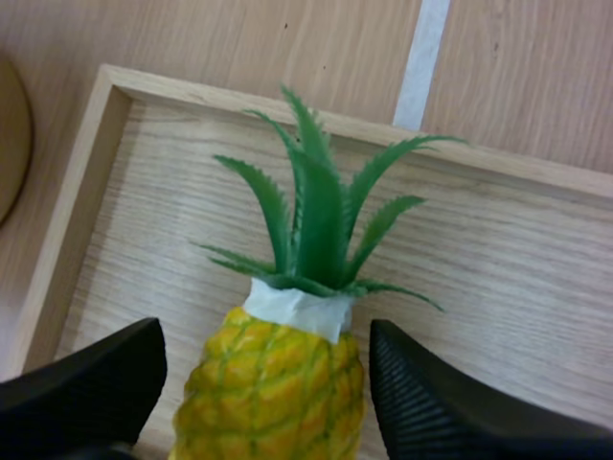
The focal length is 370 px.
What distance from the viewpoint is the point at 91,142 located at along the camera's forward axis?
0.154m

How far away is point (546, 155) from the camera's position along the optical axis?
149mm

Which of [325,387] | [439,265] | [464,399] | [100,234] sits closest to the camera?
[464,399]

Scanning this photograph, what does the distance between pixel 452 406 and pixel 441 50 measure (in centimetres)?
14.8

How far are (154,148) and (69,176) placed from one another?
0.118ft

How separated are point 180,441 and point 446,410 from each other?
75 mm

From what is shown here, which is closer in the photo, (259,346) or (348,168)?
(259,346)

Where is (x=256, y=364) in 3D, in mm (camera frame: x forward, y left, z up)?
(97, 14, -34)

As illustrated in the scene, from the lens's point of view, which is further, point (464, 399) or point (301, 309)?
point (301, 309)

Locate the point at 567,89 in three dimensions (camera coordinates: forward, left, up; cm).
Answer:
(15.0, -10.6, 5.9)

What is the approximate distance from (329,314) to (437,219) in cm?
6.8

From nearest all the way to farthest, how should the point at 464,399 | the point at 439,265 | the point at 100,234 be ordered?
1. the point at 464,399
2. the point at 439,265
3. the point at 100,234

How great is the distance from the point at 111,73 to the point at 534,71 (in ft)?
0.579

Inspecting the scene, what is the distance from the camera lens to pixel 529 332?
0.137 meters

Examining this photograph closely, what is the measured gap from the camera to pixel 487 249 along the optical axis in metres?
0.141

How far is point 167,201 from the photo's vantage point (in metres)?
0.162

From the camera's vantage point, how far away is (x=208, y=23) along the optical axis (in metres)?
0.175

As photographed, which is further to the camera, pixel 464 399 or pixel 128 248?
pixel 128 248

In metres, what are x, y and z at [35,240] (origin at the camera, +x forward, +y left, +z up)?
(0.179, 0.133, -0.003)

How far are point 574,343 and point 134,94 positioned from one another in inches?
7.89

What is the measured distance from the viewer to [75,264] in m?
0.161

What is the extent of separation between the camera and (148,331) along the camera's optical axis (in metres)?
0.105

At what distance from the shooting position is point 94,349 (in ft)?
0.289
